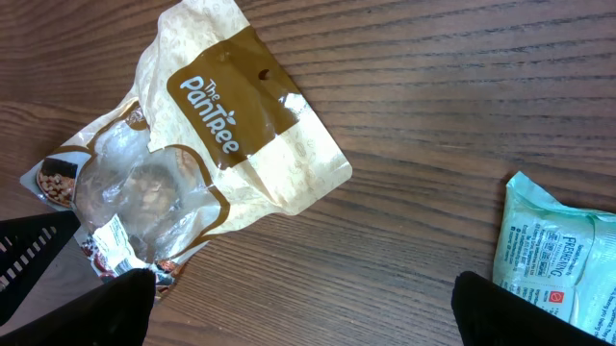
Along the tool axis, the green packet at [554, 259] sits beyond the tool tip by 3.2 centimetres.
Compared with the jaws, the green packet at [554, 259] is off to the right.
